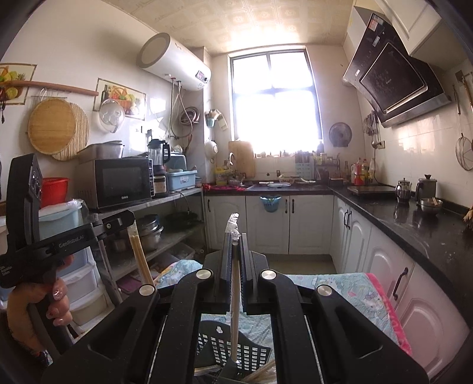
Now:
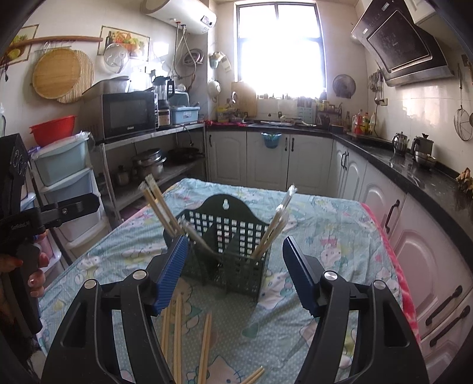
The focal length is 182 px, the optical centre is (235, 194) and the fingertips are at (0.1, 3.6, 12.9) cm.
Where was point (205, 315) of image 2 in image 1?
out of view
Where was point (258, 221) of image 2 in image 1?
[254, 345]
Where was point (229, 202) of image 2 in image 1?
[223, 328]
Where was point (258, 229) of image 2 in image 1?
[254, 350]
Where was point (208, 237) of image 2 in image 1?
[204, 355]
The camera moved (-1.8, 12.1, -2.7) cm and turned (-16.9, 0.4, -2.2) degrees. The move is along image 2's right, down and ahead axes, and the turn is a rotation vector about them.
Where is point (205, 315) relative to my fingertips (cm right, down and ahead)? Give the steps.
Same point in image 1: out of view, so can't triangulate
Depth by eye: about 24.8 cm
Right of the camera: about -4.8 cm
Down from the camera: about 20.1 cm
Offset = (right, down, depth) - fingertips = (-4.8, 20.1, 24.8) - (0.1, 3.6, 12.9) = (-4.9, 16.5, 11.9) cm
Would closing now pinch that exact spot? no
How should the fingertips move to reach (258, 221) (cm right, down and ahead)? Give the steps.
Same point in image 1: (254, 345)
Lens distortion: too large to triangulate
Depth by eye: about 29.7 cm
Right of the camera: about 3.9 cm
Down from the camera: about 4.6 cm
Offset = (right, down, depth) - fingertips = (3.9, 4.6, 29.7) - (0.1, 3.6, 12.9) = (3.8, 1.0, 16.8) cm
Would closing now pinch that exact spot? no
